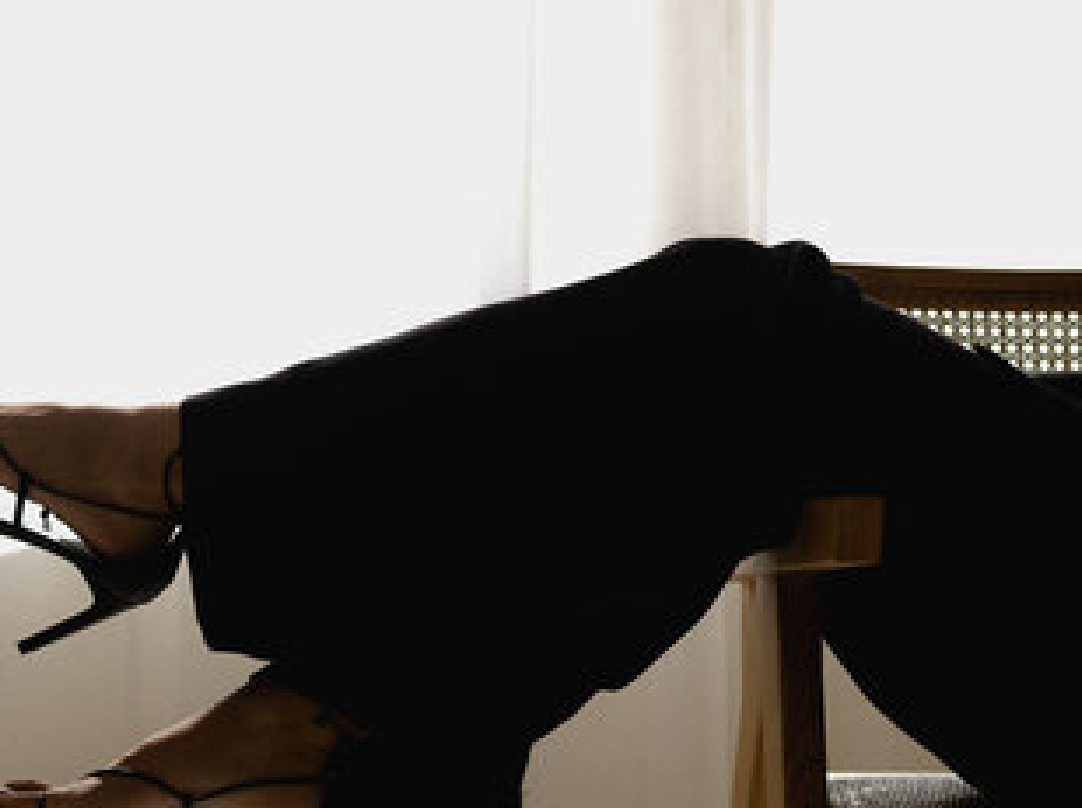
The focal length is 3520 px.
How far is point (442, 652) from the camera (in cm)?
225.4
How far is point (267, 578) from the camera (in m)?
2.253
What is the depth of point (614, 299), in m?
2.213
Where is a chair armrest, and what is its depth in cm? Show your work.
Location: (828, 536)
Edges: (737, 575), (880, 512)
Apparent size = √((880 − 737)² + (575 − 512)²) = 156 px
Actual size ≈ 9.6 cm
Depth = focal length × actual size ÷ apparent size = 3520 × 9.6 ÷ 156 = 216.6 cm
